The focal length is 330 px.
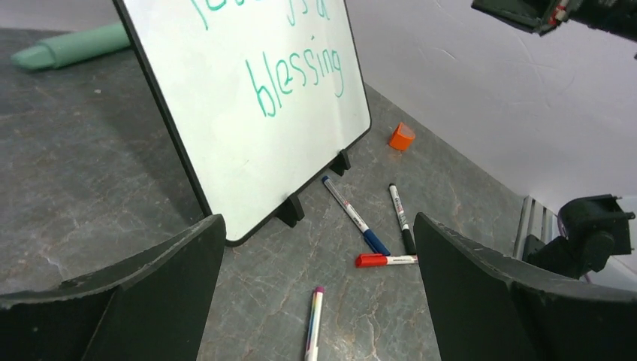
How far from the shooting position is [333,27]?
19.80 inches

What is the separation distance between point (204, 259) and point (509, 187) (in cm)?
84.5

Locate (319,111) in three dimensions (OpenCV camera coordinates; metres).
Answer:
(-0.006, -0.097, 0.448)

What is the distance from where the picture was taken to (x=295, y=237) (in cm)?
36.8

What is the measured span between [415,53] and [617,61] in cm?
40.1

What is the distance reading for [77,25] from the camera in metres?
0.493

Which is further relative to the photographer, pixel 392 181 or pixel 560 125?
pixel 560 125

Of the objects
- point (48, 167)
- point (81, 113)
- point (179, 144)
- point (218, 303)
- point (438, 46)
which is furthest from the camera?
point (438, 46)

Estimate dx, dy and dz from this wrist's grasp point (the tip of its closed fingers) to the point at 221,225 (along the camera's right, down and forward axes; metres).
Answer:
(-0.042, 0.000, -0.009)

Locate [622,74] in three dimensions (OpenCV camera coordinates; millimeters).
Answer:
(580, -208, 627)

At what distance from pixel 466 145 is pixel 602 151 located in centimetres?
26.9

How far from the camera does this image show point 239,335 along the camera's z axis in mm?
264

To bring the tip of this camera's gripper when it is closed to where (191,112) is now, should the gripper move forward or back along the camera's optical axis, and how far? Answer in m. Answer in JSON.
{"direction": "forward", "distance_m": 0.116}

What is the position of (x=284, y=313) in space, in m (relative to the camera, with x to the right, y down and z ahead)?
(-0.036, 0.119, 0.296)

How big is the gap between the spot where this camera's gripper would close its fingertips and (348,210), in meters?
0.288

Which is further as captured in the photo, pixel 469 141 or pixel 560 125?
pixel 469 141

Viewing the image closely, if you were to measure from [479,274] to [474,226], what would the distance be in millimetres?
526

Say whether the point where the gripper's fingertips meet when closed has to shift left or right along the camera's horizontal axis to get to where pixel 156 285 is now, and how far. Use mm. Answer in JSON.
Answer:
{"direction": "left", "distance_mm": 43}

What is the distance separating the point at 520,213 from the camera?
689 millimetres

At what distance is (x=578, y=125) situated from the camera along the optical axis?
68.8cm

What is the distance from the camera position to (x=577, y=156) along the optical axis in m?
0.708

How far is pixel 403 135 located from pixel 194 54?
455mm

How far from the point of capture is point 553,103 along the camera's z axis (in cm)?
69.9

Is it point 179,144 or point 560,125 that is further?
point 560,125

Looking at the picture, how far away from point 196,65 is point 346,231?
252 millimetres

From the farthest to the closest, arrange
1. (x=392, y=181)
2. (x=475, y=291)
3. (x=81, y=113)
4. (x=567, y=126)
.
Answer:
(x=567, y=126)
(x=392, y=181)
(x=81, y=113)
(x=475, y=291)

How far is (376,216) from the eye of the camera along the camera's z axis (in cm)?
46.2
